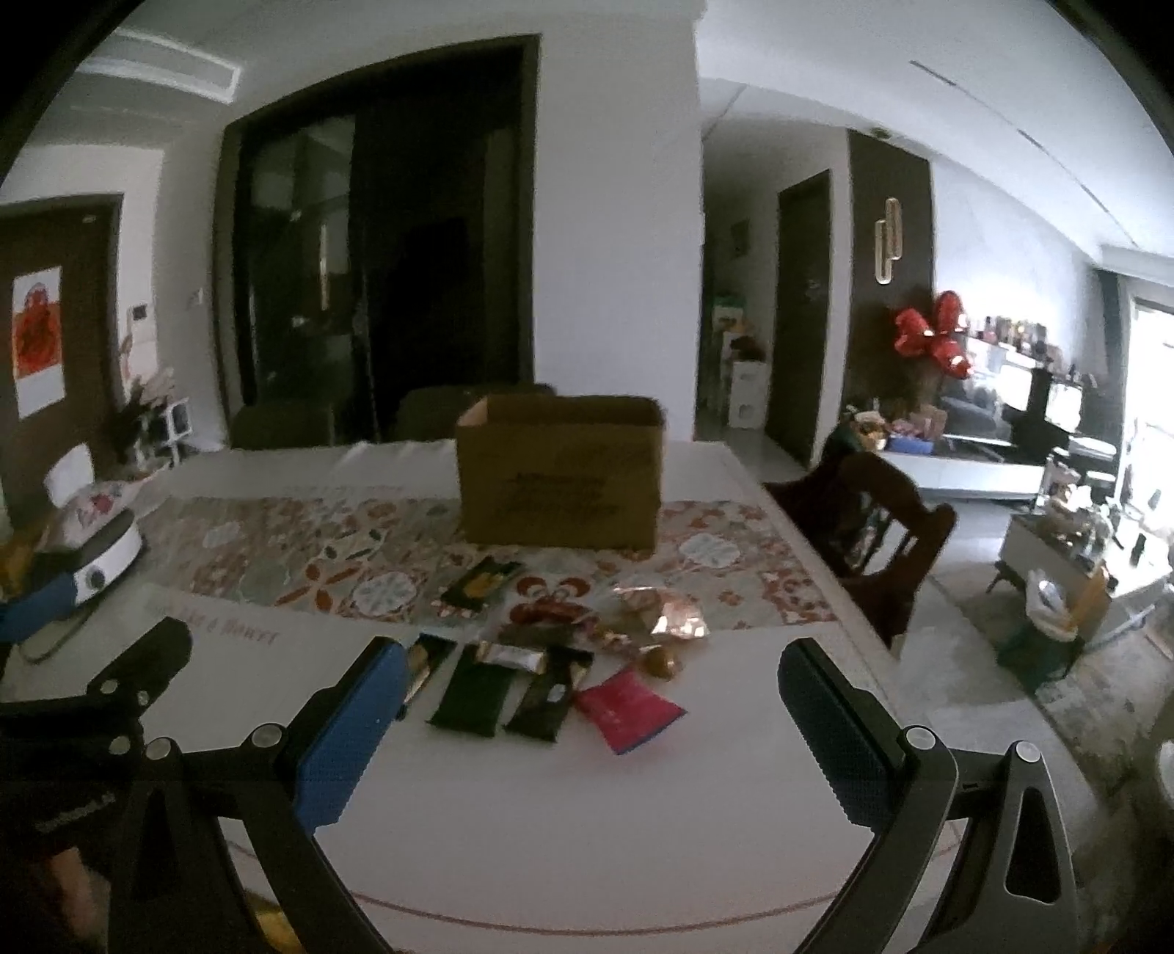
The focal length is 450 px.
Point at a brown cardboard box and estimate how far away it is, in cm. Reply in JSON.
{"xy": [552, 472], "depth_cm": 48.9}
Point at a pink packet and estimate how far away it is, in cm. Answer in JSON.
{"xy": [625, 710], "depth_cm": 28.7}
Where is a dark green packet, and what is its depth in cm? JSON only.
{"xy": [544, 707], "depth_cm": 30.8}
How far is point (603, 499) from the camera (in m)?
0.500
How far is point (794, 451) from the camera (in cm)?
308.8
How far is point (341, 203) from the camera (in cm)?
136.4
